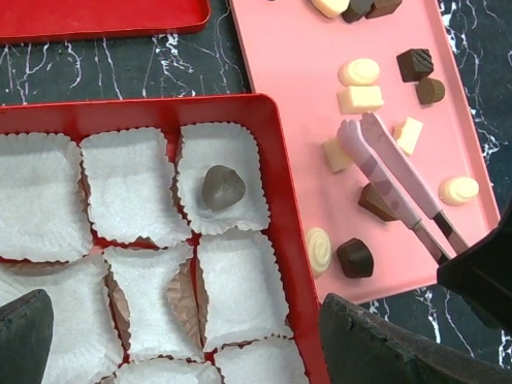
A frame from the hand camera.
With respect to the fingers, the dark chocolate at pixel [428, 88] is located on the right.
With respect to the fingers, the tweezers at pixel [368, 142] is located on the right.
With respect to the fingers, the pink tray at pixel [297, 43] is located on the right.
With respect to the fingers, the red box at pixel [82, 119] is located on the left.
